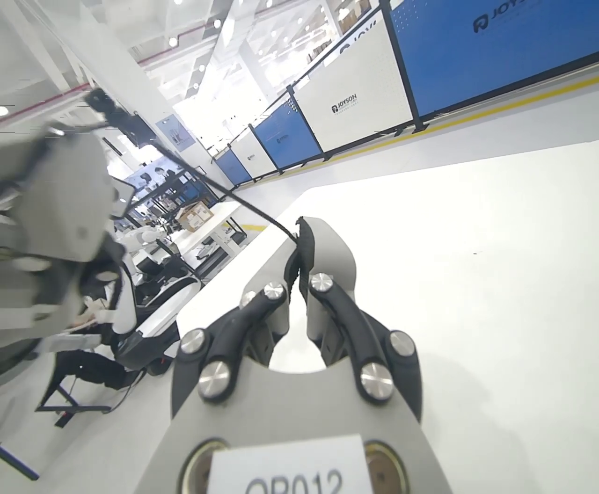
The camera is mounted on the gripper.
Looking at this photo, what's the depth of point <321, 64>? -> 232.8 centimetres
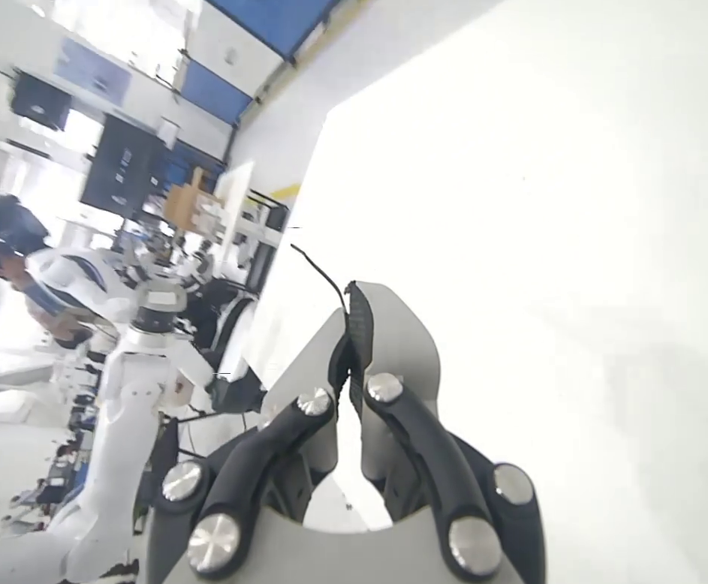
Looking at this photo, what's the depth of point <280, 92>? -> 412.4 centimetres
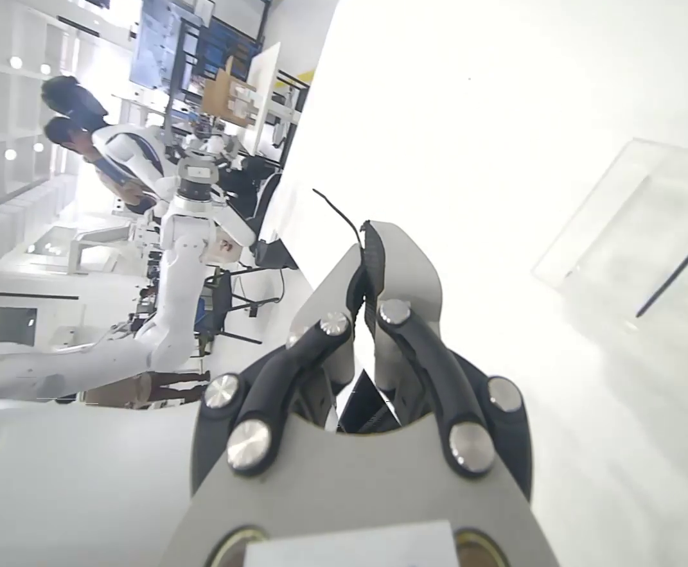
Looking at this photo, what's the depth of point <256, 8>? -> 385.3 centimetres
